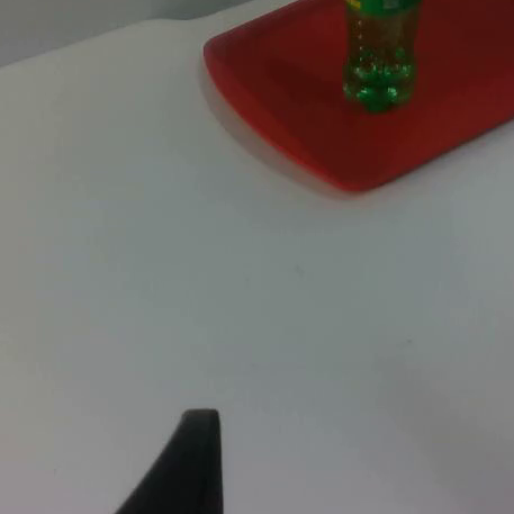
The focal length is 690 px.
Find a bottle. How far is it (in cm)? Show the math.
Pixel: (382, 11)
Opposite edges: (348, 48), (413, 48)
Apparent span = 413 - 348 = 65 px
Real span ~ 5.3 cm
Depth = focal length * real span / apparent span = 690 * 5.3 / 65 = 56.3 cm
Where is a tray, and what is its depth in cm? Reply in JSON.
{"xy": [502, 46], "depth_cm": 64.6}
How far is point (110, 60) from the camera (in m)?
0.706
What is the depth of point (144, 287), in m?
0.512
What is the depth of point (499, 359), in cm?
44.3
